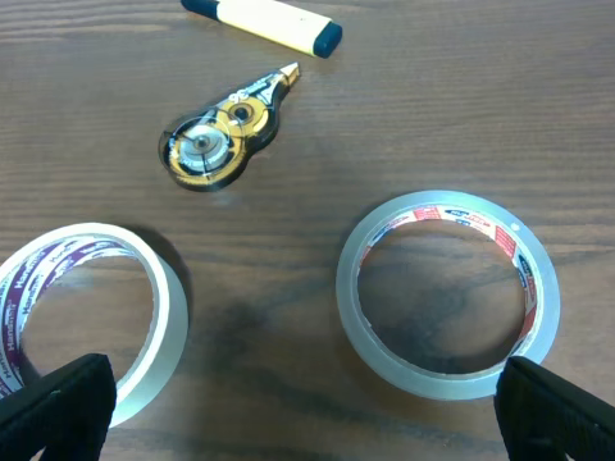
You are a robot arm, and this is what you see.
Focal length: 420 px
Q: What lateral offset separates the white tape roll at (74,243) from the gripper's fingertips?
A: Looks like 10.9 centimetres to the left.
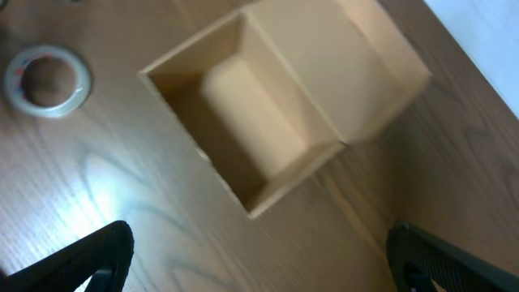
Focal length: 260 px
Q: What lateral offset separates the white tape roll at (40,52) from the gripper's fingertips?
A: Looks like 30.1 centimetres to the left.
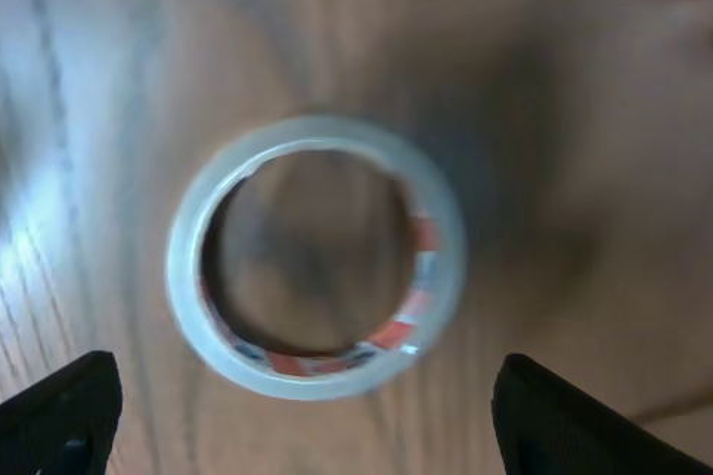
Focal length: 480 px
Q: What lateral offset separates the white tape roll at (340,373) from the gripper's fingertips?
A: Looks like 1.3 centimetres to the right.
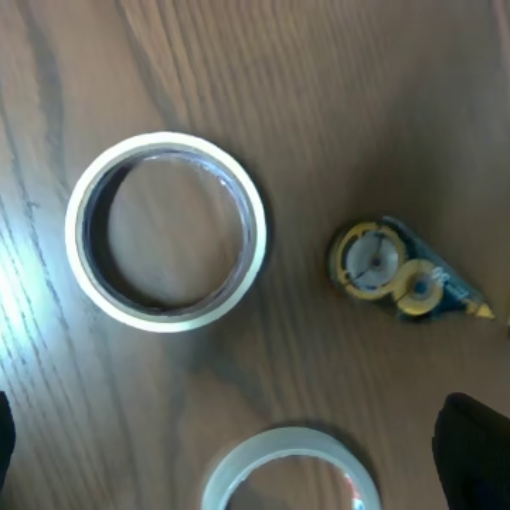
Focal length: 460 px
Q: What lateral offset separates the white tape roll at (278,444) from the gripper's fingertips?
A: Looks like 3.0 centimetres to the right.
